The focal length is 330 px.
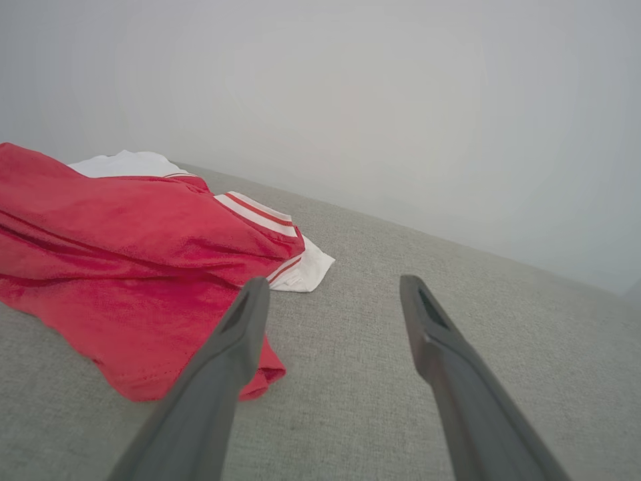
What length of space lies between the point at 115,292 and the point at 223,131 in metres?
0.406

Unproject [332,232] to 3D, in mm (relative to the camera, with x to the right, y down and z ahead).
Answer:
(13, -9, 346)

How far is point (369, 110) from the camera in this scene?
0.499 meters

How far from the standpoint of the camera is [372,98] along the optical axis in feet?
1.603

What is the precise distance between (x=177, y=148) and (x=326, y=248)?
399 millimetres

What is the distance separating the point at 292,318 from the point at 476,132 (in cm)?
43.8

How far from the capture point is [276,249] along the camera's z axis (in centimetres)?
23.4

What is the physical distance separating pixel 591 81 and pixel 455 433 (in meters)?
0.612

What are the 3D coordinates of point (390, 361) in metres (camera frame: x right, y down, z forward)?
(0.050, 0.086, 0.231)

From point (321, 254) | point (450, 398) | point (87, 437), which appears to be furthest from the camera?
point (321, 254)

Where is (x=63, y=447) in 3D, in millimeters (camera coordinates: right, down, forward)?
(-130, 105, 167)

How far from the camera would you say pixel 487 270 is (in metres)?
0.341

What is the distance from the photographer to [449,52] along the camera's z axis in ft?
1.449

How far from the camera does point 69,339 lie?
183 millimetres

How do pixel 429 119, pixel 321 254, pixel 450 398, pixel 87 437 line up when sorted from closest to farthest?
pixel 450 398, pixel 87 437, pixel 321 254, pixel 429 119

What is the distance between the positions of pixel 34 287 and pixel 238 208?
13.2 centimetres

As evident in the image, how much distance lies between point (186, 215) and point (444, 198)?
1.563ft

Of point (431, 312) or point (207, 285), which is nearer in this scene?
point (431, 312)

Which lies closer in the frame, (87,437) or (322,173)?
(87,437)

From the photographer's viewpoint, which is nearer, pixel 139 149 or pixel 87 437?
pixel 87 437

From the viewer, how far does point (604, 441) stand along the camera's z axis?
0.209 metres

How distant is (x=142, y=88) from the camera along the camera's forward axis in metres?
0.527

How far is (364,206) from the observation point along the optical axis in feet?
1.945
